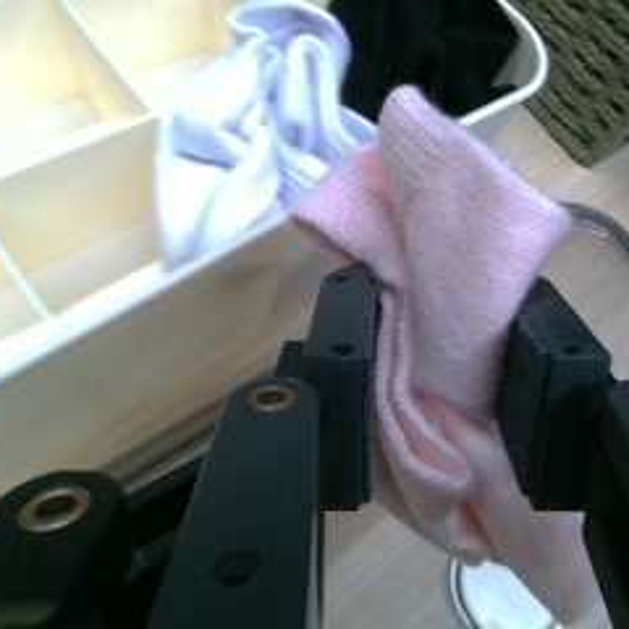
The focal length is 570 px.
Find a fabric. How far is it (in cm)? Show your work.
Position in the image: (255, 132)
Endpoints: (156, 192), (346, 39)
Apparent span = √((346 − 156)² + (192 − 39)²) = 244 px
Actual span ≈ 7.2 cm
Distance from the camera = focal length × actual span ÷ apparent span = 570 × 7.2 ÷ 244 = 16.8 cm
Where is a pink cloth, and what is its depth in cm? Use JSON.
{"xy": [423, 208], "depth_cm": 9.2}
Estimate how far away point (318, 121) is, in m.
0.159
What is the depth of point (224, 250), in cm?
13.1
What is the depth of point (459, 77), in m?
0.186
